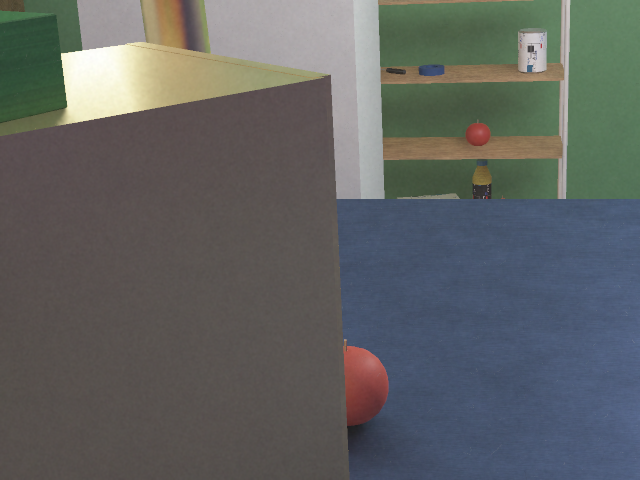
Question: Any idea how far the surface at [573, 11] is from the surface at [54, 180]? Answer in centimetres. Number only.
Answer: 275.1

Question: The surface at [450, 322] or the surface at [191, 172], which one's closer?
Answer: surface at [191, 172]

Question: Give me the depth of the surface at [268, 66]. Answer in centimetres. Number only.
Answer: 80.5

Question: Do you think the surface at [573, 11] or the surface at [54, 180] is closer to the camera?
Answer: surface at [54, 180]

